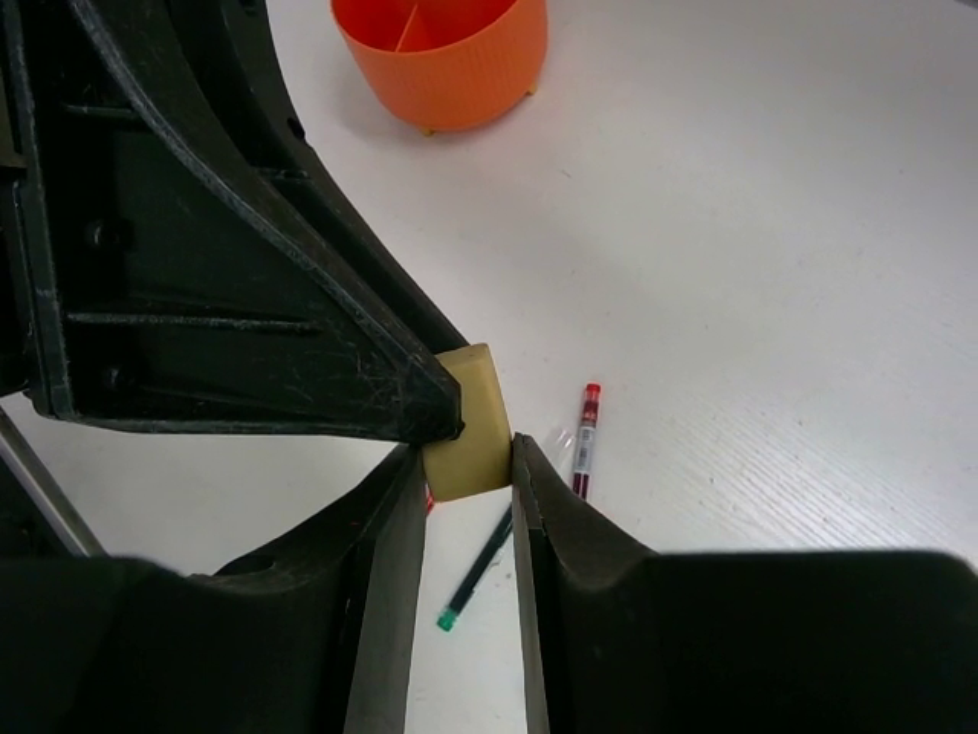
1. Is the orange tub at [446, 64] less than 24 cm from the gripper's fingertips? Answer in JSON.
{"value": false}
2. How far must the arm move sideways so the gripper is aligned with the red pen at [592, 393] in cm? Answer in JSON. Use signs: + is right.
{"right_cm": 7.0}
